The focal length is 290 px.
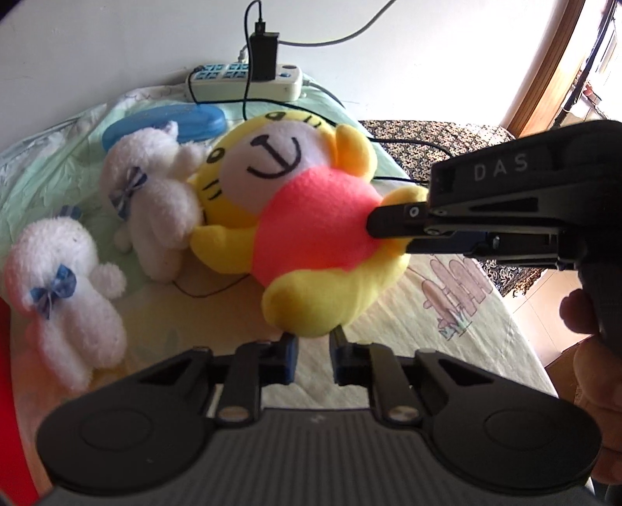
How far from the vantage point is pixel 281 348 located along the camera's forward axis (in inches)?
3.86

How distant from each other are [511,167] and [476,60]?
2.754 ft

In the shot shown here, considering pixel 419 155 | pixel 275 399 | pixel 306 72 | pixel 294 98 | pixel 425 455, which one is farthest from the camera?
pixel 419 155

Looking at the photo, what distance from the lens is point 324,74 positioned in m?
0.494

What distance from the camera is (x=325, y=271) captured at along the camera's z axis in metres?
0.147

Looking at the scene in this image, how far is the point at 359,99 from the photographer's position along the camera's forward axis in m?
0.584

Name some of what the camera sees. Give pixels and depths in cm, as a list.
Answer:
- white plush bear (155, 210): 16.4 cm

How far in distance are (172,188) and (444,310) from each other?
22.1 centimetres

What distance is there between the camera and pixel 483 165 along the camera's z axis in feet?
0.251

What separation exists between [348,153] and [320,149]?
19 mm

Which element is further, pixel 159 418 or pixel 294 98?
pixel 294 98

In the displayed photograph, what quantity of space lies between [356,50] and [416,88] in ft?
0.733

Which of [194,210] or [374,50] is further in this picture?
[374,50]

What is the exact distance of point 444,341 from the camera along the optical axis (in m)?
0.200

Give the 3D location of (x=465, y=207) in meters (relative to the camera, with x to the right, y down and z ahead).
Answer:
(0.048, -0.017, 0.087)

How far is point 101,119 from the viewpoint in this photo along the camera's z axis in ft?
0.919

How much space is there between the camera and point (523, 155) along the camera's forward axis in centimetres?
6.4

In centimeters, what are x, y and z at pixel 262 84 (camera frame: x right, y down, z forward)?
(-7.8, -23.5, 33.5)
